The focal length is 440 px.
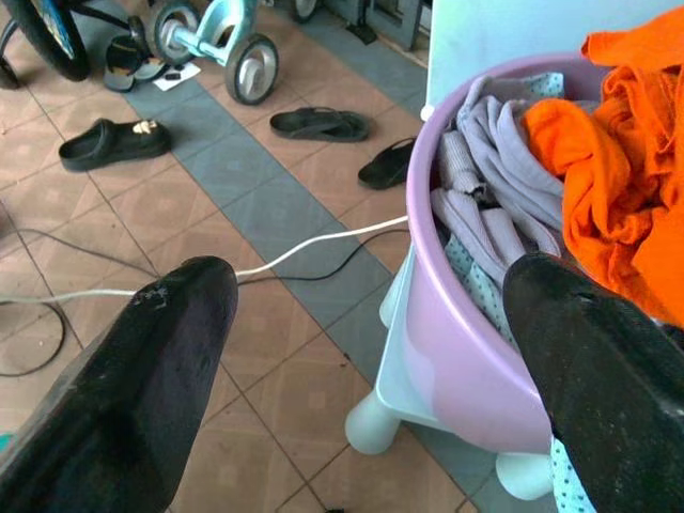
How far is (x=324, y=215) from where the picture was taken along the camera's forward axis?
1001 mm

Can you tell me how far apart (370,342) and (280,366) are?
0.183 metres

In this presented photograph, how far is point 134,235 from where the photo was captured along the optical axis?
966 millimetres

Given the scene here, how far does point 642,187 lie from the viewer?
0.792 feet

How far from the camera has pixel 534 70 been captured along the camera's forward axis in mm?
350

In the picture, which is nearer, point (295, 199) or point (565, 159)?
point (565, 159)

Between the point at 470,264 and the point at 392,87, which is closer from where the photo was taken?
the point at 470,264

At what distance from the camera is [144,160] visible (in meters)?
1.062

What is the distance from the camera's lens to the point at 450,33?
40.1 centimetres

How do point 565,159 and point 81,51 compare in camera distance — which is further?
point 81,51

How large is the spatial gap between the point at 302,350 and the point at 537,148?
26.76 inches

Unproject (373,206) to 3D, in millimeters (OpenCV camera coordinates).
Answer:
(63, -116, 1014)

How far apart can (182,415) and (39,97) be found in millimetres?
1401

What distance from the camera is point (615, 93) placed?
27.3cm

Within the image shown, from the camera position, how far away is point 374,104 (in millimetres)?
1168

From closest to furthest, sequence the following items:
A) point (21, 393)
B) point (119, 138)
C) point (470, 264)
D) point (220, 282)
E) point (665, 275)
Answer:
point (220, 282), point (665, 275), point (470, 264), point (21, 393), point (119, 138)

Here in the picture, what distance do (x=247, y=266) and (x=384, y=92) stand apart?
0.626 metres

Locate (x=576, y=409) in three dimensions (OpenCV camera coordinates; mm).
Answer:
(40, 27, 74)

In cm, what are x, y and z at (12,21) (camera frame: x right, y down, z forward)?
(-91.2, -64.0, 117.2)

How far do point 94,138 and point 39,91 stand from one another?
29.9 cm

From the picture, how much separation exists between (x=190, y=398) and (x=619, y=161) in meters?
0.251

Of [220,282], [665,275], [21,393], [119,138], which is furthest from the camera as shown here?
[119,138]

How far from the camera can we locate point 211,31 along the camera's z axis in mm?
1125
